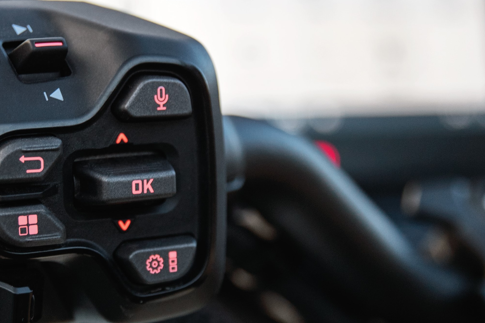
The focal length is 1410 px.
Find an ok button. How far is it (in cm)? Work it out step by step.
Position in the image: (124, 179)
Edges: (76, 181), (176, 177)
Apparent size = sqrt((176 - 76)^2 + (181 - 177)^2) = 100 px
True size ≈ 2.5 cm
Distance = focal length * true size / apparent size = 1410 * 2.5 / 100 = 35.2 cm
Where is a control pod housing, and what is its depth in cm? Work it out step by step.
Position in the image: (36, 175)
Edges: (0, 3), (68, 322)
Apparent size = sqrt((68 - 0)^2 + (322 - 3)^2) = 326 px
True size ≈ 7.9 cm
Distance = focal length * true size / apparent size = 1410 * 7.9 / 326 = 34.2 cm
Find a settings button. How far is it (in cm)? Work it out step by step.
Position in the image: (157, 258)
Edges: (119, 261), (195, 254)
Apparent size = sqrt((195 - 119)^2 + (261 - 254)^2) = 76 px
True size ≈ 1.9 cm
Distance = focal length * true size / apparent size = 1410 * 1.9 / 76 = 35.2 cm
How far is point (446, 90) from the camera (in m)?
0.753
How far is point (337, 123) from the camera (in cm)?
71.6
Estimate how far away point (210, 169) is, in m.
0.368
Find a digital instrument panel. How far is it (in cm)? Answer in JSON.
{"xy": [305, 13], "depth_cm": 70.9}
